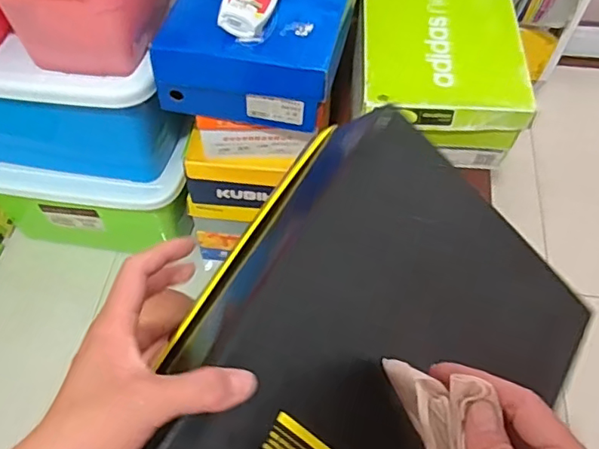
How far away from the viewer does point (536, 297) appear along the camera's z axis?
0.422 m

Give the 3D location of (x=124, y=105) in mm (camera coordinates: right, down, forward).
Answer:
(-230, -155, 686)

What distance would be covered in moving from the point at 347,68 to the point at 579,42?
0.866 meters

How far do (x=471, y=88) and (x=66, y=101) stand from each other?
50.3cm

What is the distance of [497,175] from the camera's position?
3.922 ft

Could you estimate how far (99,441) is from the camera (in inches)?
9.79

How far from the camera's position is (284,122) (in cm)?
67.4

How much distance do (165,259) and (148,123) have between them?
49.3cm

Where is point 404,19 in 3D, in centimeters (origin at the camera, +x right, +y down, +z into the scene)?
(13.4, -26.9, 74.0)

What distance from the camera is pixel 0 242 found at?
1.032m

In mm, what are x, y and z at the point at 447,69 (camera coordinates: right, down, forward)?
(177, -189, 693)

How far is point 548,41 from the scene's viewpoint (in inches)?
36.64

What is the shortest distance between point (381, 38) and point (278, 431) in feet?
1.835

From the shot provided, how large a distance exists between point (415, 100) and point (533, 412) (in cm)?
45.5

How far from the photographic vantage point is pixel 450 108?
655 millimetres

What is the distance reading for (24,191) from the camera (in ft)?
2.954

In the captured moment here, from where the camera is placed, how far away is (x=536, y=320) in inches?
16.62

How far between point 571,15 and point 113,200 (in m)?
0.759
